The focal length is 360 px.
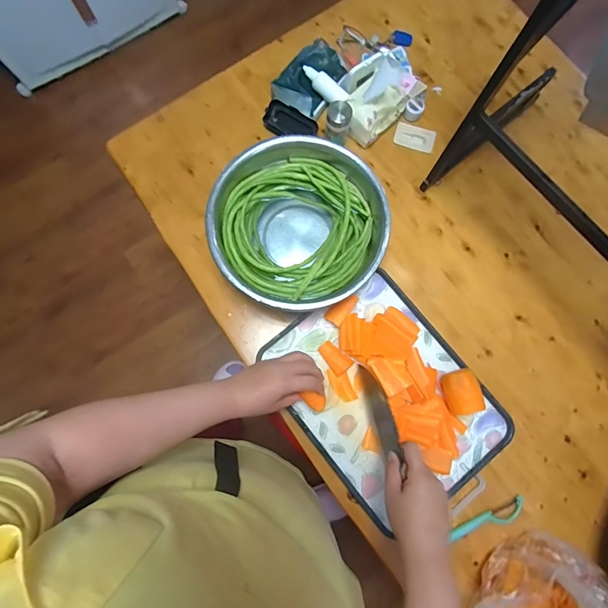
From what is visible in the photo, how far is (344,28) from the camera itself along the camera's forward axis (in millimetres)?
730

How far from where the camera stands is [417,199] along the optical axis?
70.0 centimetres

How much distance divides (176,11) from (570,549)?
2150 millimetres

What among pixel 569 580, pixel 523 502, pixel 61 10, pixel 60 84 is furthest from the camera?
pixel 60 84

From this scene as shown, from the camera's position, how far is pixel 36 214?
1431 mm

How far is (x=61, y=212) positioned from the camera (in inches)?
57.19

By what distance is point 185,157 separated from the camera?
27.63 inches

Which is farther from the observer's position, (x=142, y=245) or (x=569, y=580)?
(x=142, y=245)

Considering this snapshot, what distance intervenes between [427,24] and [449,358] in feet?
2.307

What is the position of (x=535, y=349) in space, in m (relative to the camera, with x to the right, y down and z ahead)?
(0.423, 0.083, 0.655)

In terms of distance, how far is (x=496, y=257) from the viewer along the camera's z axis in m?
0.683

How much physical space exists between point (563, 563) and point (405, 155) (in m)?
0.726

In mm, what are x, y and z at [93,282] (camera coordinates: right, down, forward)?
(-822, -83, 1403)

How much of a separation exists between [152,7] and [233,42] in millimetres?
362

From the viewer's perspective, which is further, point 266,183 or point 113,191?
point 113,191

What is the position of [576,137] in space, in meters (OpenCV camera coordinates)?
(0.562, -0.343, 0.740)

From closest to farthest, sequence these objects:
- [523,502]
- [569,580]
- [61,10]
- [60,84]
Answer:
[569,580]
[523,502]
[61,10]
[60,84]

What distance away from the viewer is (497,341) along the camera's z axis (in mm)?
656

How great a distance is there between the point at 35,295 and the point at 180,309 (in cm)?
55.9

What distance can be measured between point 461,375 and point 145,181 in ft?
2.187

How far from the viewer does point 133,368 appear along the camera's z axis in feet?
4.590

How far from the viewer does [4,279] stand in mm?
1359
